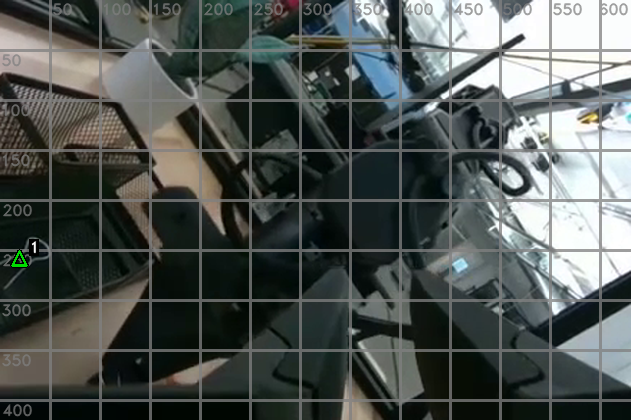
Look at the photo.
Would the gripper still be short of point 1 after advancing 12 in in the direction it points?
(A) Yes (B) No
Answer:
B
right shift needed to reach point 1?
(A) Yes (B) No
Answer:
B
